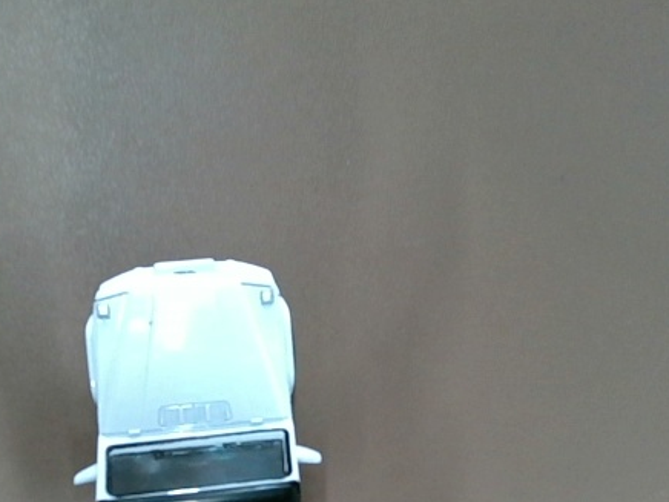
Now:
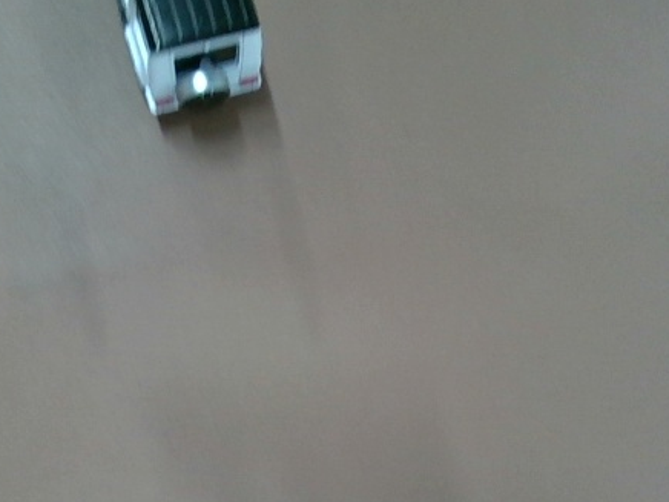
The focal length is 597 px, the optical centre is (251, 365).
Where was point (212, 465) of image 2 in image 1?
[38, 330]
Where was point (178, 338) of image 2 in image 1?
[27, 107]
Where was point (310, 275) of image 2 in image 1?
[265, 65]
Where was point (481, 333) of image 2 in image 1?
[508, 230]
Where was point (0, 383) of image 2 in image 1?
out of view
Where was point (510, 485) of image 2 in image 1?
[502, 475]
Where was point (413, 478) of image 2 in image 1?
[358, 428]
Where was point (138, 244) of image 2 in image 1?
out of view
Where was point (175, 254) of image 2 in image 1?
out of view
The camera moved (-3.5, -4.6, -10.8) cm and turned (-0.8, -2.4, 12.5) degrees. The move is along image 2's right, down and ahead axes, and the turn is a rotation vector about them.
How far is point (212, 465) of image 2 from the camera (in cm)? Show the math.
Match in image 1: (38, 330)
Lens distortion: small
Without the rotation = (38, 330) rotated by (0.8, 2.4, -12.5) degrees = (62, 366)
Parallax in x = 62 - 212 = -150 px
Pixels from centre = 62 - 251 = -189 px
Depth = (focal length * move right - pixels from centre * move ahead) / parallax = (597 * (-3.5) - (-189) * (-10.8)) / (-150) = (-2089.5 - 2041.2) / (-150) = -4130.7 / (-150) = 27.5 cm
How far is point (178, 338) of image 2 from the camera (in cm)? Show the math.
Match in image 1: (27, 107)
Lens distortion: small
Without the rotation = (27, 107) rotated by (0.8, 2.4, -12.5) degrees = (3, 153)
Parallax in y = 153 - 338 = -185 px
Pixels from centre = 153 - 365 = -212 px
Depth = (focal length * move down - pixels from centre * move ahead) / parallax = (597 * (-4.6) - (-212) * (-10.8)) / (-185) = (-2746.2 - 2289.6) / (-185) = -5035.8 / (-185) = 27.2 cm
